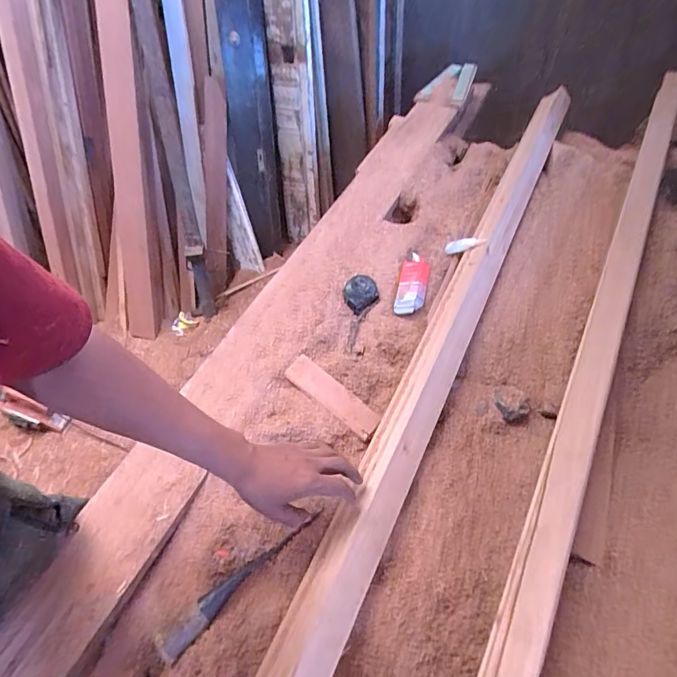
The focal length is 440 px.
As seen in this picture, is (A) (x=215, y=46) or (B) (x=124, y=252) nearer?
(A) (x=215, y=46)

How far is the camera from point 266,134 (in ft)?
5.735

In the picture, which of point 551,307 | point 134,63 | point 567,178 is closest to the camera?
point 551,307

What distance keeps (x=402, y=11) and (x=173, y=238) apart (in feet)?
4.162

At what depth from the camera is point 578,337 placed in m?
0.821

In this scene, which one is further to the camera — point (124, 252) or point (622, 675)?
point (124, 252)

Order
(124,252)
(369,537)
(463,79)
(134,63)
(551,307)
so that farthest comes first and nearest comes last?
(124,252), (463,79), (134,63), (551,307), (369,537)

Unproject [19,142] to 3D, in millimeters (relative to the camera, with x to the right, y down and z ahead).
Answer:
(-1246, -766, 1734)

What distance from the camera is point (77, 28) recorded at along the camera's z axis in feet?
4.891

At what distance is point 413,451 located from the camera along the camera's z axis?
24.40 inches

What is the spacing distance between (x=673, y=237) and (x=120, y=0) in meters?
1.725

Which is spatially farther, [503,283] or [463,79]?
[463,79]

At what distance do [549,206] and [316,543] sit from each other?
943 millimetres

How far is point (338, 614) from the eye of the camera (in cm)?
51.4

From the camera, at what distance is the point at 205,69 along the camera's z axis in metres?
1.676

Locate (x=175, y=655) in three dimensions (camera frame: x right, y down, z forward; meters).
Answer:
(-0.196, 0.382, 0.535)

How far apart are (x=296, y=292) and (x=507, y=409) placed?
0.444m

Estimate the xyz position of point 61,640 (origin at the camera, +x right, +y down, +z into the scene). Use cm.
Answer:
(-32.1, 35.0, 51.4)

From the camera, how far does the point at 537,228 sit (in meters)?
1.027

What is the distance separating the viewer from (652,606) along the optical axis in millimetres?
562

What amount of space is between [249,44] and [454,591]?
1.887 m

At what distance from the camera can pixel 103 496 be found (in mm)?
640

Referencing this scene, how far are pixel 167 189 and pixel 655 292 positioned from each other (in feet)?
5.204
